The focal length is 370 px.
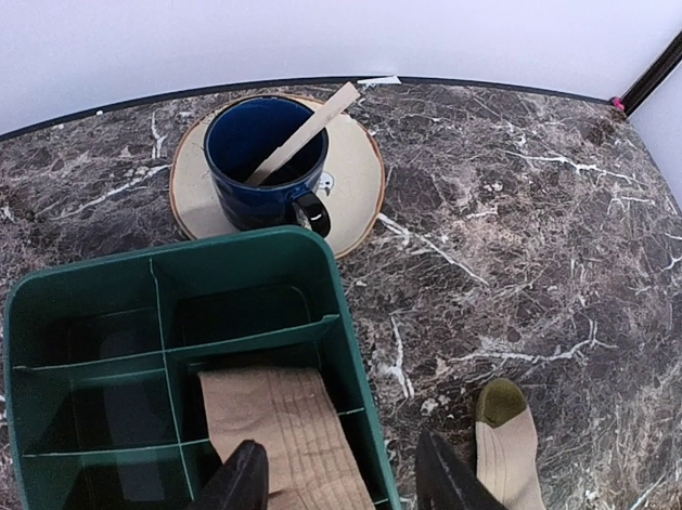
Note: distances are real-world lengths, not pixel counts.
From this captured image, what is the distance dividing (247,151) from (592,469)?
0.462 metres

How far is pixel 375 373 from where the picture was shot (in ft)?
0.965

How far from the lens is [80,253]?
289 millimetres

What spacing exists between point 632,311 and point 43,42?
0.759 m

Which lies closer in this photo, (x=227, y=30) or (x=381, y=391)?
(x=381, y=391)

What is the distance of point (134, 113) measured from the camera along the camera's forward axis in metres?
0.361

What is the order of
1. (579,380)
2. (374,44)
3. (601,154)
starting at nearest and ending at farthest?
(579,380) → (374,44) → (601,154)

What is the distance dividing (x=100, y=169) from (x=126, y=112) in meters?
0.083

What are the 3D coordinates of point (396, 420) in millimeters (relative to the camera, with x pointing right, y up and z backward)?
(45, -134, -280)

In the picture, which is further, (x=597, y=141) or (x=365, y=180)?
(x=597, y=141)

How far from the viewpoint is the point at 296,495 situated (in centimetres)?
18.8

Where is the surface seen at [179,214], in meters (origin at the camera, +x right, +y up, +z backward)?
(-0.136, 0.034, -0.294)

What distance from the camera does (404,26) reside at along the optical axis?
15.56 inches

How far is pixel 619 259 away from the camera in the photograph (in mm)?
397

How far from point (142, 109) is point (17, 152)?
6.75 inches

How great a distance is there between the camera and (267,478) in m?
0.090

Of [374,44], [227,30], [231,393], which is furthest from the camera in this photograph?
[374,44]

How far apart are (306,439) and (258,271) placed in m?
0.129

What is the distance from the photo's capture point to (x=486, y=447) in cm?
26.6

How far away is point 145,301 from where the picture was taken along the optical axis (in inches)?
10.58

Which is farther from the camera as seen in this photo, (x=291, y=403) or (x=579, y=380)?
(x=579, y=380)

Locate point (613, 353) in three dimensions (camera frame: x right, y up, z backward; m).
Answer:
(0.313, -0.112, -0.339)

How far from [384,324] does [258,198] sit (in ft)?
0.493
